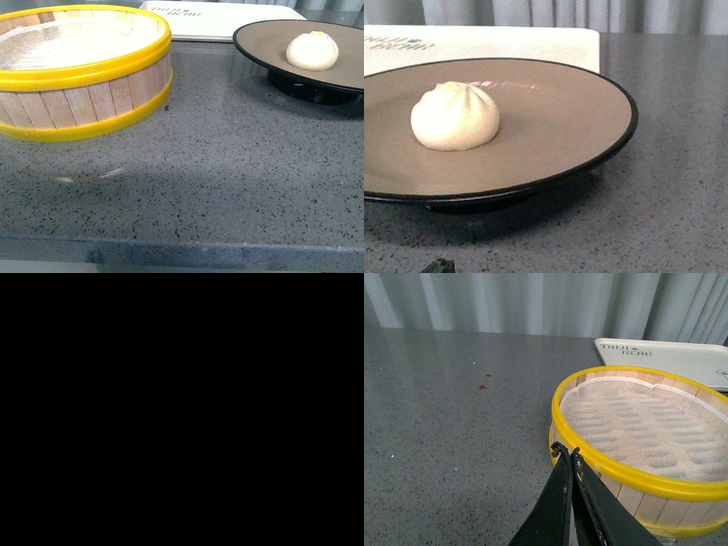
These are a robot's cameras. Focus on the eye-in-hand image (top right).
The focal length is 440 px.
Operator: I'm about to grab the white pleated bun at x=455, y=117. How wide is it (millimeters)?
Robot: 57 mm
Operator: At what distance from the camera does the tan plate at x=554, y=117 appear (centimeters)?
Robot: 32.9 cm
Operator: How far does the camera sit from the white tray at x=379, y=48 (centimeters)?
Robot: 58.8 cm
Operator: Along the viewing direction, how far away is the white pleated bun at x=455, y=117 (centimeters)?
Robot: 27.3 cm
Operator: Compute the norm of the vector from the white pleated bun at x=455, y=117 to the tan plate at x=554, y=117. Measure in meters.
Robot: 0.081 m
